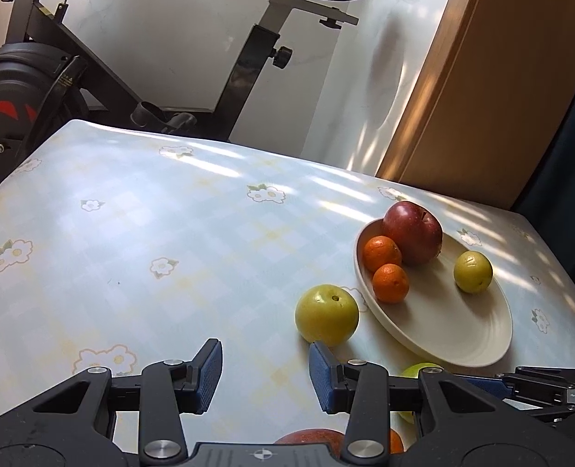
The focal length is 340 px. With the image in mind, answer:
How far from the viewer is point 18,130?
66.4cm

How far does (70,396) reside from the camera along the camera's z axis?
7.1cm

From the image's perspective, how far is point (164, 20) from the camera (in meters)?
0.833

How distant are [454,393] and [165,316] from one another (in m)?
0.211

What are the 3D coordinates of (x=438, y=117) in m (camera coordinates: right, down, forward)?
(0.244, -0.191, 0.499)

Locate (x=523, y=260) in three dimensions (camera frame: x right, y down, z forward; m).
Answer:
(0.395, 0.034, 0.475)

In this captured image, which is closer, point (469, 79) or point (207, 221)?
point (207, 221)

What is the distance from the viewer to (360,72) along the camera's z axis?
773 millimetres

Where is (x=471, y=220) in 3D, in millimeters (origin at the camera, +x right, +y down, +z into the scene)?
(305, -27, 514)

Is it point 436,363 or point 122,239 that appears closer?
point 436,363

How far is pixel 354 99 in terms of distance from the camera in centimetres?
79.6

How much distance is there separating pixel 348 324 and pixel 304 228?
148 mm

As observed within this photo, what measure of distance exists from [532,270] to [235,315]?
48.8cm

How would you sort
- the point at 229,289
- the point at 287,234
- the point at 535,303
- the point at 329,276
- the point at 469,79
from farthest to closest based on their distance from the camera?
the point at 469,79 → the point at 535,303 → the point at 287,234 → the point at 329,276 → the point at 229,289

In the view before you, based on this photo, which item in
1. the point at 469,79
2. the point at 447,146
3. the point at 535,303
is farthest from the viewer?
the point at 447,146

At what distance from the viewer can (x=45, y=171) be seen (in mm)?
330

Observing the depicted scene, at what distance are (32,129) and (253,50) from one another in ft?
1.872

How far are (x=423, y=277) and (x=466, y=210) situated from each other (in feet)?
0.848

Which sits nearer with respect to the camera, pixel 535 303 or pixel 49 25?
pixel 535 303

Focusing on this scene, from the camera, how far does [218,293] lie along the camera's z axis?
0.887 feet

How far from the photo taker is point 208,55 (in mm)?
929

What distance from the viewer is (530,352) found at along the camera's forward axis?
0.316 m

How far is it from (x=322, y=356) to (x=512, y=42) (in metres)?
0.579
